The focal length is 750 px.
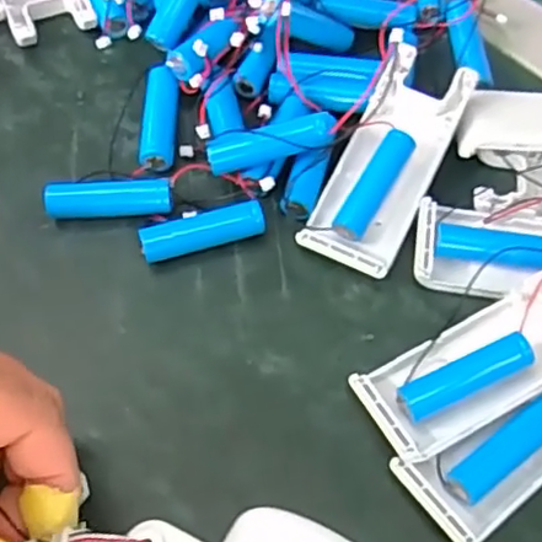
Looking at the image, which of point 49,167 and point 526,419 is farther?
point 49,167

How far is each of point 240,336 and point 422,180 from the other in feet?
0.345

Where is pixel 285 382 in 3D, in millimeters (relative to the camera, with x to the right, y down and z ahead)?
(6, 43, 283)

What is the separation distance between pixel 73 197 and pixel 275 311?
0.312ft

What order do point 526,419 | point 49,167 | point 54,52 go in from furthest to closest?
1. point 54,52
2. point 49,167
3. point 526,419

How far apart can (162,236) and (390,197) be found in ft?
0.318

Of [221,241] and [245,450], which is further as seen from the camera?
[221,241]

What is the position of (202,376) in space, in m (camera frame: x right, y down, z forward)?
(-0.026, 0.040, 0.284)

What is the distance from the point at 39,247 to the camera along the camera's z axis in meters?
0.310

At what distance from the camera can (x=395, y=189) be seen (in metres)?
0.317

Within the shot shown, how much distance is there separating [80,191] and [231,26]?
4.08 inches

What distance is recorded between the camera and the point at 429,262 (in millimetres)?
300

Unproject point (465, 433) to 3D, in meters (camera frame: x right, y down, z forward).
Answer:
(0.069, 0.058, 0.260)

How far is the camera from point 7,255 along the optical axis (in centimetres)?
30.7

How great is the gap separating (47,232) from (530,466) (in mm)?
211

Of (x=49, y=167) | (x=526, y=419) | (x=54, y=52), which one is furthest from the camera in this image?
(x=54, y=52)

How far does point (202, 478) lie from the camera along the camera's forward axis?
0.267m

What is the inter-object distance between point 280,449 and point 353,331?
0.055m

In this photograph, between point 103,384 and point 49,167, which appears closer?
point 103,384

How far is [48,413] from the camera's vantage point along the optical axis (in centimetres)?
21.8

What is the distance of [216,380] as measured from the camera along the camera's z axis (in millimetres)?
284

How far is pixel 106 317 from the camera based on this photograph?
0.297 m

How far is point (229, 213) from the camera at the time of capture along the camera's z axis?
307 millimetres
